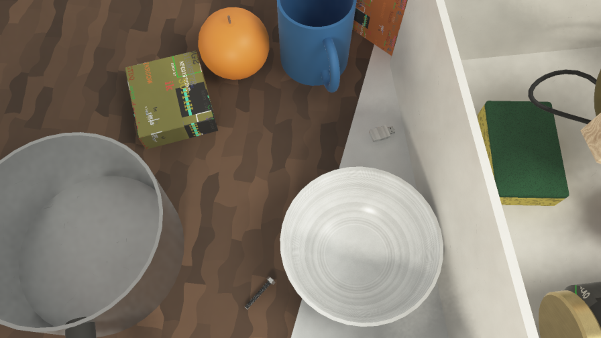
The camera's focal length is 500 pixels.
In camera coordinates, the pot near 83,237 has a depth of 0.505 m.
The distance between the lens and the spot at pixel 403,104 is 0.546 m.
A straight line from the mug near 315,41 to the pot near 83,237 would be 0.304 m long.
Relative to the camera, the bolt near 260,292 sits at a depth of 0.483 m.
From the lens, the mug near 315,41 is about 0.503 m away.
